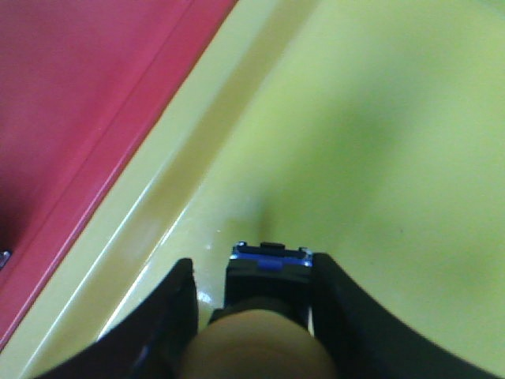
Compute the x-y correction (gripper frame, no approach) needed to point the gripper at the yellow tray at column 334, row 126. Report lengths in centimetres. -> 3.7cm right, then 2.9cm up
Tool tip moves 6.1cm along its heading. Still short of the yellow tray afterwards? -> yes
